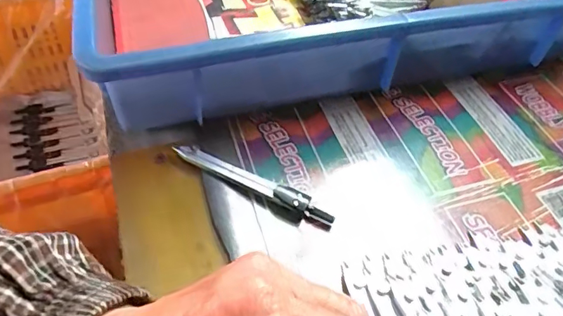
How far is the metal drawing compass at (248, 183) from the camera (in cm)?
31.4
